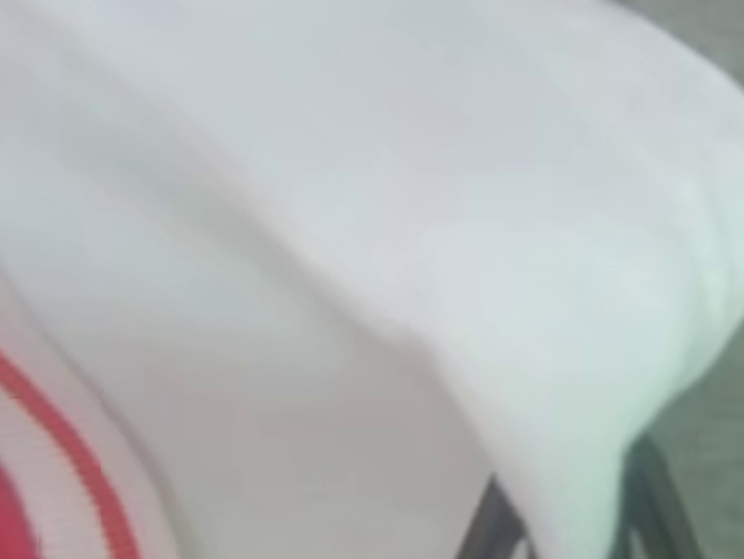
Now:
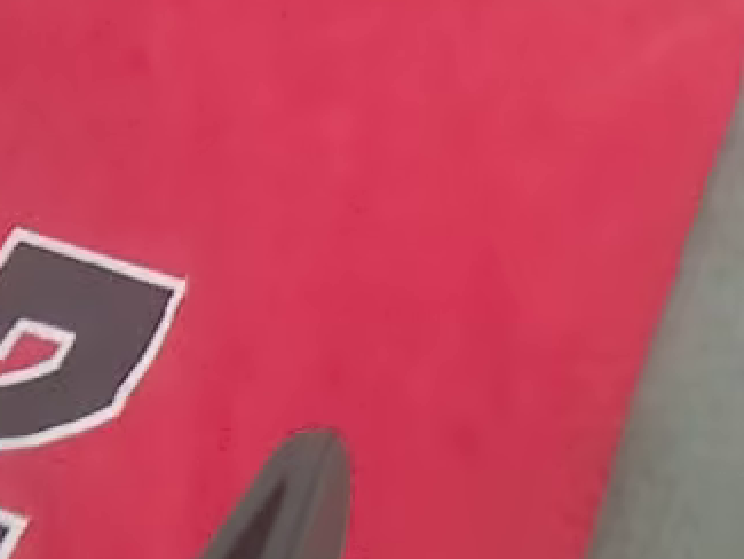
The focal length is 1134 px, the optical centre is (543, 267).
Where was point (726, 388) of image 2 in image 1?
out of view
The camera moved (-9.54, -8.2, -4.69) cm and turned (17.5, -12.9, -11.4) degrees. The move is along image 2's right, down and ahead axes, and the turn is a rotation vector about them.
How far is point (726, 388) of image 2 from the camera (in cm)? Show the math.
Match in image 1: out of view, so can't triangulate
Depth by eye ≈ 24.0 cm
